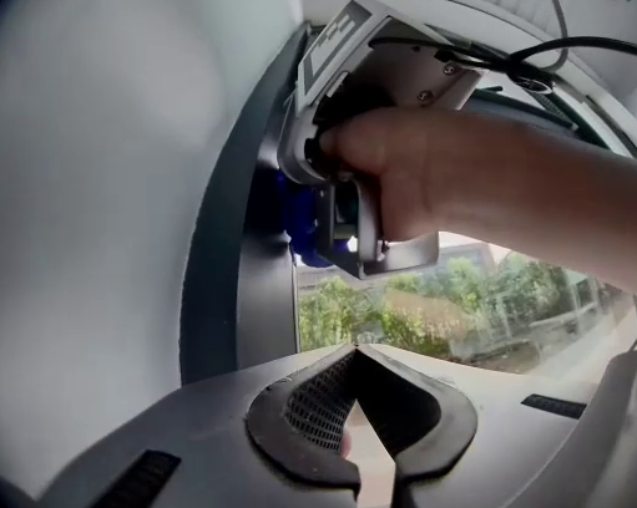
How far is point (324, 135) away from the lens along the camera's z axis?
0.114 metres

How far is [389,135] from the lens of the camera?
3.61 inches

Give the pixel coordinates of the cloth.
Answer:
[293, 217]

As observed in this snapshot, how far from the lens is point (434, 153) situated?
3.18 inches

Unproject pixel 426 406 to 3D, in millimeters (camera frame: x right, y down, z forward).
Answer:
(30, 46, 40)

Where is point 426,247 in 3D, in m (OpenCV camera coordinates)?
(0.080, -0.005, 0.124)

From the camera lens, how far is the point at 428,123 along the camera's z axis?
0.078m

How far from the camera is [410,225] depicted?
105mm

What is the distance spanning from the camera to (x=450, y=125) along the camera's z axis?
0.233 ft

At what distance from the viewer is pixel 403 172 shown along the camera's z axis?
0.094 meters

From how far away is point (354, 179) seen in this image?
0.111m
